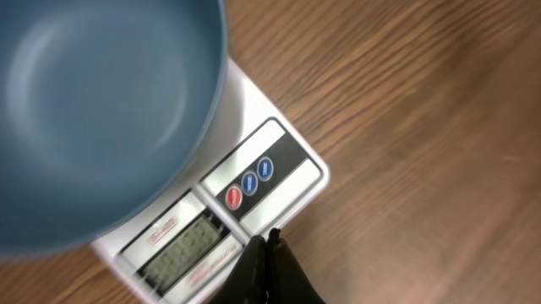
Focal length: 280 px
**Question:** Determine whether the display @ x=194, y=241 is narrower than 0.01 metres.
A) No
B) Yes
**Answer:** A)

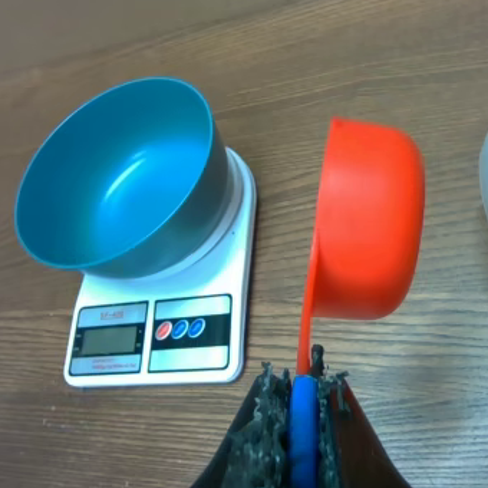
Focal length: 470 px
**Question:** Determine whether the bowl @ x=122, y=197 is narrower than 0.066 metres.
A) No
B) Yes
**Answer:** A)

